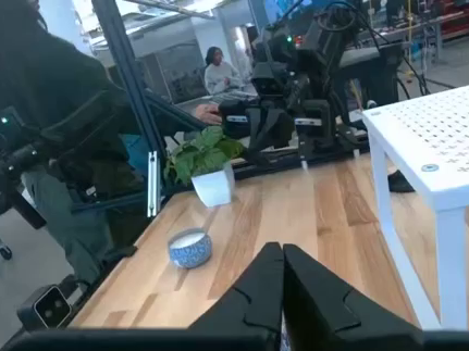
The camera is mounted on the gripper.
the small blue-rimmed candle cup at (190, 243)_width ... 0.057 meters
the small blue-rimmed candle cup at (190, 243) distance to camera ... 0.479 meters
